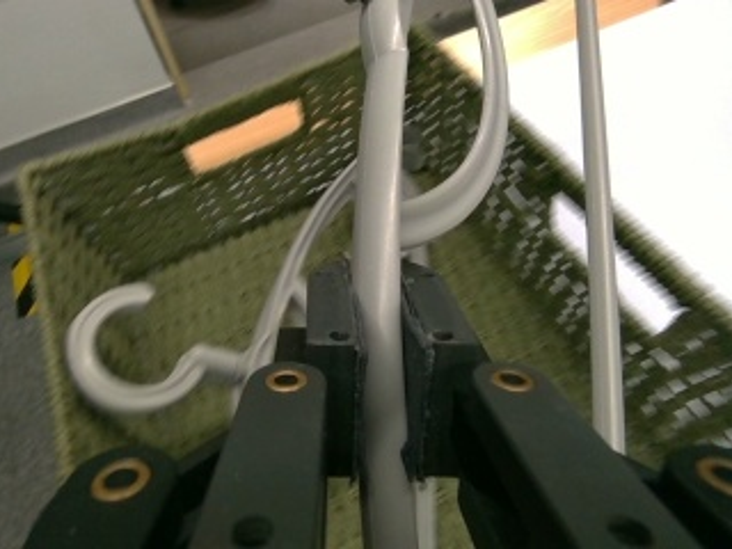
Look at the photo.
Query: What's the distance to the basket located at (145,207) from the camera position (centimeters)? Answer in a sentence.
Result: Along the camera's viewing axis, the basket located at (145,207) is 31.8cm out.
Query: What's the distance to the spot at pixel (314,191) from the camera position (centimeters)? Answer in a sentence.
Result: Along the camera's viewing axis, the spot at pixel (314,191) is 38.5cm out.
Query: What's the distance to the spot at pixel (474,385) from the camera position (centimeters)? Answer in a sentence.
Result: Along the camera's viewing axis, the spot at pixel (474,385) is 7.3cm out.
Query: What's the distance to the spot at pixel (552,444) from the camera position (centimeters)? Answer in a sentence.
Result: Along the camera's viewing axis, the spot at pixel (552,444) is 6.1cm out.
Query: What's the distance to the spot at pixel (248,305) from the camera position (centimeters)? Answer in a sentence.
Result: Along the camera's viewing axis, the spot at pixel (248,305) is 33.9cm out.
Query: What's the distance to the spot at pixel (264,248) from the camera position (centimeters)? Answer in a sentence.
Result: Along the camera's viewing axis, the spot at pixel (264,248) is 36.3cm out.
